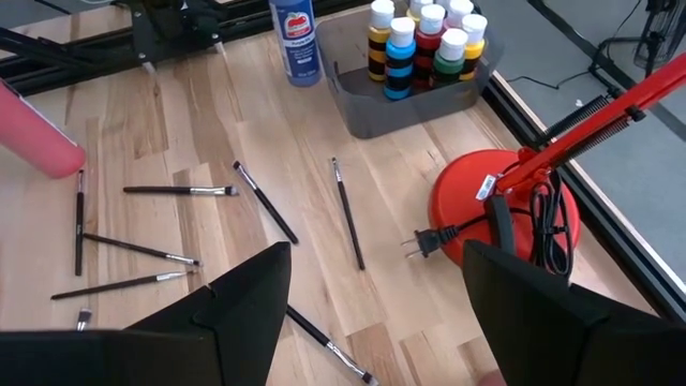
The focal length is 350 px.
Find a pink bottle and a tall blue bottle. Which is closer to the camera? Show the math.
Pink bottle: pixel (32, 137), depth ≈ 37.1 cm
Tall blue bottle: pixel (292, 39), depth ≈ 41.6 cm
Compare the depths: 37.1 < 41.6
Answer: pink bottle
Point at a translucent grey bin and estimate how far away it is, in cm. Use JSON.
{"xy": [375, 116], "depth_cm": 39.7}
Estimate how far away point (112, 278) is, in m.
0.356
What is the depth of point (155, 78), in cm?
50.6
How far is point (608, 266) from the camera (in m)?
0.339
